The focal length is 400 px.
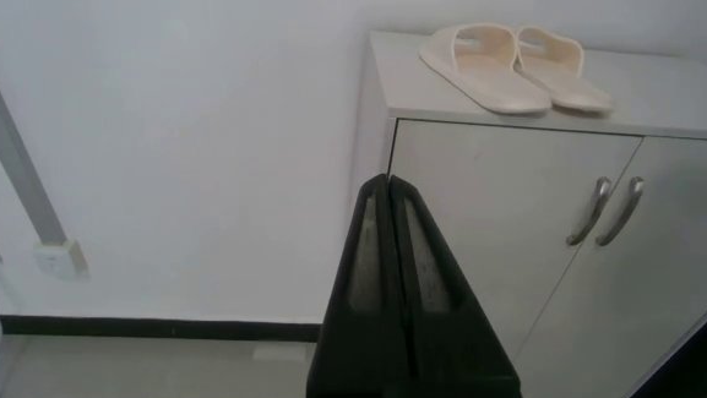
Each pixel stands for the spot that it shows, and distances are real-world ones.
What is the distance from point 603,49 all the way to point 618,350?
0.413 meters

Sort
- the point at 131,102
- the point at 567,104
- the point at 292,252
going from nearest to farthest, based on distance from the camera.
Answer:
the point at 567,104, the point at 131,102, the point at 292,252

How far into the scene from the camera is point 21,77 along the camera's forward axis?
50.1 centimetres

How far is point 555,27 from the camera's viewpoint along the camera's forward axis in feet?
1.719

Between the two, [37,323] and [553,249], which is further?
[37,323]

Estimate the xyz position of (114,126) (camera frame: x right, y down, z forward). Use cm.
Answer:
(-32.9, -9.9, 54.3)

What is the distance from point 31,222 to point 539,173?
71.0 centimetres

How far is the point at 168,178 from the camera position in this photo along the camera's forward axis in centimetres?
59.2

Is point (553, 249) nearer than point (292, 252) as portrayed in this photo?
Yes

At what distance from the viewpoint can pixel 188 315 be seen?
0.757 meters

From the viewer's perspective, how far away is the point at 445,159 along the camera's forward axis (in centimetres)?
33.6

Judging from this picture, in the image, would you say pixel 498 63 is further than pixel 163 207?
No

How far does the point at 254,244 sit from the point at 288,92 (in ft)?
0.887

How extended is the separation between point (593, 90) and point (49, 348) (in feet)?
3.162

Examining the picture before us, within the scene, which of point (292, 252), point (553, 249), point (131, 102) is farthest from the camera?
point (292, 252)

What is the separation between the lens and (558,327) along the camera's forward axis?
483mm

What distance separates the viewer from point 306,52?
0.510m

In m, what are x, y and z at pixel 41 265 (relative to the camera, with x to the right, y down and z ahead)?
(-0.515, 0.109, 0.644)

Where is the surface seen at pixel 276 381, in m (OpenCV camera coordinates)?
(-0.149, 0.350, 0.751)

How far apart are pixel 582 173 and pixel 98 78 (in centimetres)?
57.3

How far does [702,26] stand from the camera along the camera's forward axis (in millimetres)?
547

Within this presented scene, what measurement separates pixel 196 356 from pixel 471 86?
0.719 metres

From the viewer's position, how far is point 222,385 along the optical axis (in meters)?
0.735
